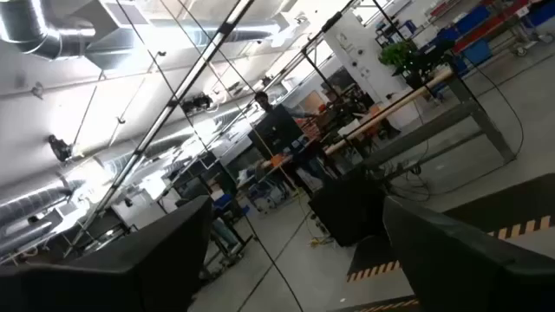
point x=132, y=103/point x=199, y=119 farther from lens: point x=199, y=119
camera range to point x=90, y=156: 4.32 metres
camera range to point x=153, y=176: 4.64 metres
